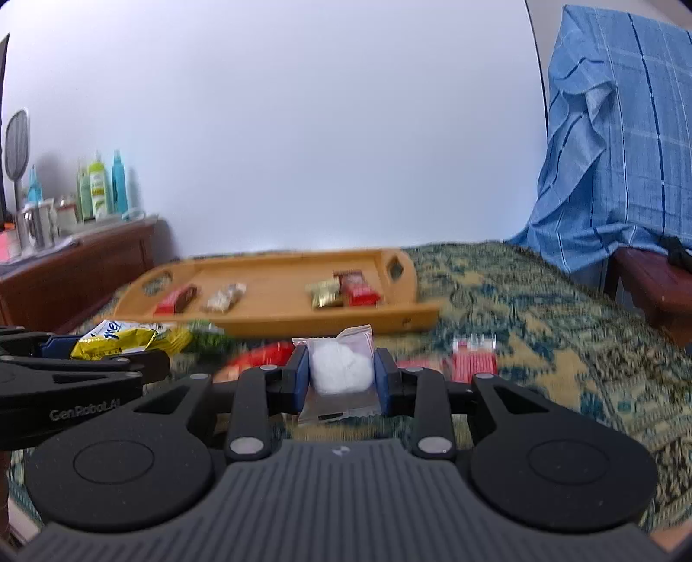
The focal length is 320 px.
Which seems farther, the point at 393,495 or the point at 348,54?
the point at 348,54

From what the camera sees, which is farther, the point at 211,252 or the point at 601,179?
the point at 211,252

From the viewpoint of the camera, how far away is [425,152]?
0.703 m

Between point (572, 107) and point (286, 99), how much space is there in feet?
2.231

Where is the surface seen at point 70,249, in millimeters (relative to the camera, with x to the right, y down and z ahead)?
(-520, -49, 452)

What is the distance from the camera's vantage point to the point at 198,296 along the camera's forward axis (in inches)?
16.17

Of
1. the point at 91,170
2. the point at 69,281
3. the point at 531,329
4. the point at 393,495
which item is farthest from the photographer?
the point at 91,170

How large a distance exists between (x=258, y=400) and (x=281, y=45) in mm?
829

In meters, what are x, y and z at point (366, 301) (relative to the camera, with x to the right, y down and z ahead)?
(0.025, 0.028, 0.332)

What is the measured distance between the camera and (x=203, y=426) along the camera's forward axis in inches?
2.73

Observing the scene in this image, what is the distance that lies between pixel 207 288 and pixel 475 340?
36.0cm

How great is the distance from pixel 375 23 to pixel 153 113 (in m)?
0.629

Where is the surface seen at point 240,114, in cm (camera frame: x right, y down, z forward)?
(-25.0, -39.4, 69.4)

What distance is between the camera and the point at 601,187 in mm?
531

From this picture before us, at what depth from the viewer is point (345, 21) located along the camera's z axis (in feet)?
2.002

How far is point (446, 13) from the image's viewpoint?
1.914 feet

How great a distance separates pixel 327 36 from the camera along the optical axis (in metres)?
0.625

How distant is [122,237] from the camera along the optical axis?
0.595 metres

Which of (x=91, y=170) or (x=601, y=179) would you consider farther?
(x=91, y=170)

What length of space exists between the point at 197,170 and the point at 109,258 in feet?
1.054

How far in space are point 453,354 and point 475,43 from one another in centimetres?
77.7

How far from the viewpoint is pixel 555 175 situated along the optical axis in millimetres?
651

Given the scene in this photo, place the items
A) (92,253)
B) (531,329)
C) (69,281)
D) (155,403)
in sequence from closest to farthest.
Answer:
(155,403) → (531,329) → (69,281) → (92,253)
